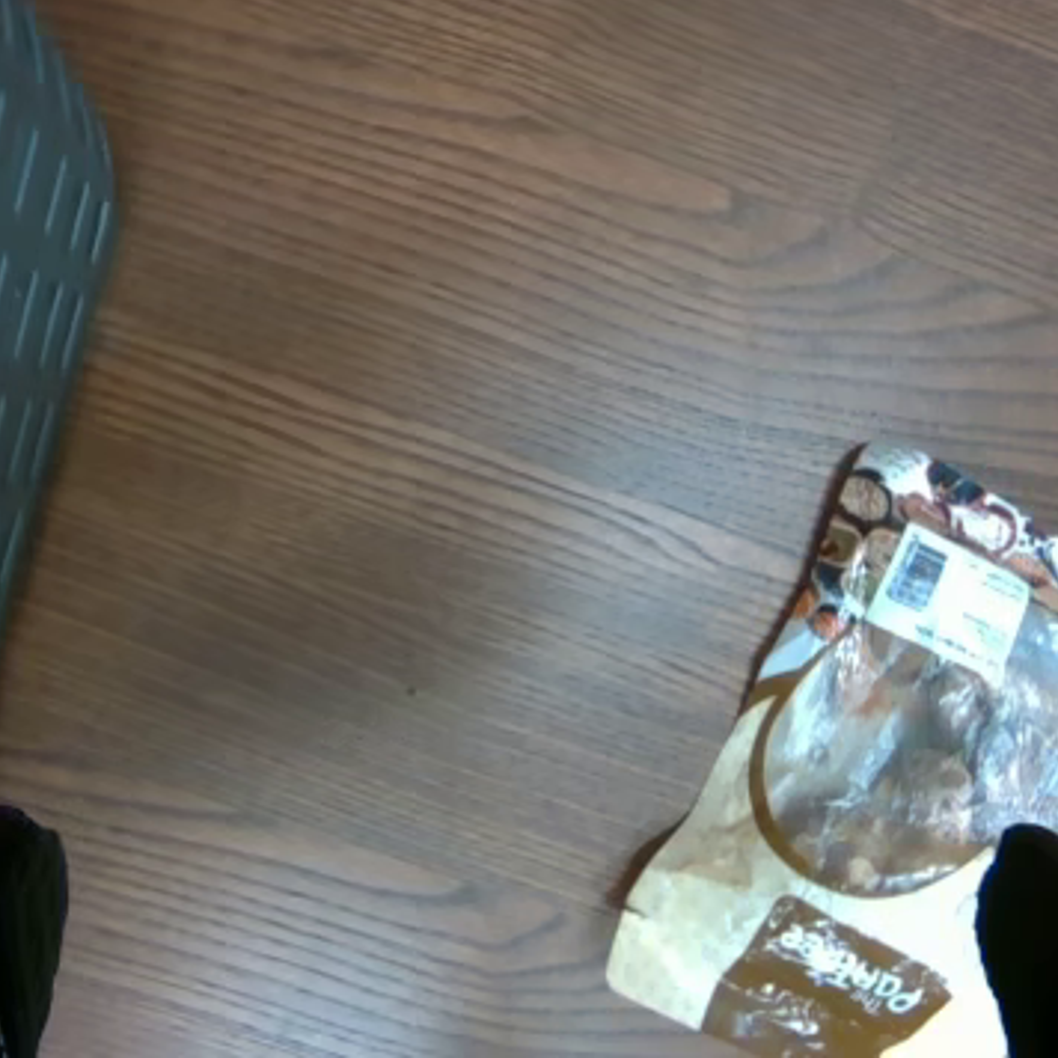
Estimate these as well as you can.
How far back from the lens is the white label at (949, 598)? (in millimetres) ~347 mm
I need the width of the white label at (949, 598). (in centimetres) ~4.8 cm
